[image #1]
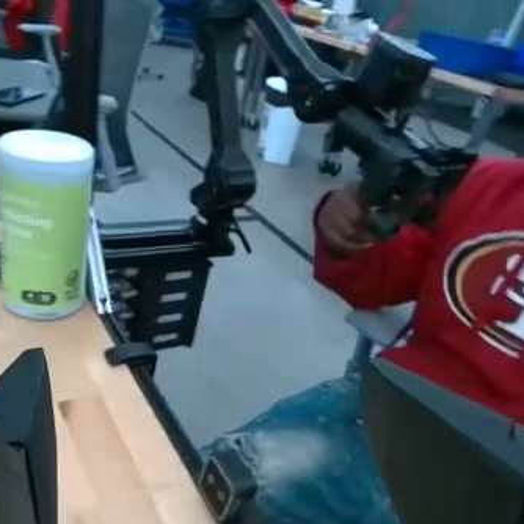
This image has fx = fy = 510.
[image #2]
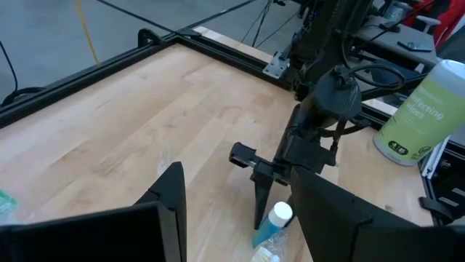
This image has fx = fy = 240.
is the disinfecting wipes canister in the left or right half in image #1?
left

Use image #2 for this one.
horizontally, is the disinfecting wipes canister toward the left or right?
right

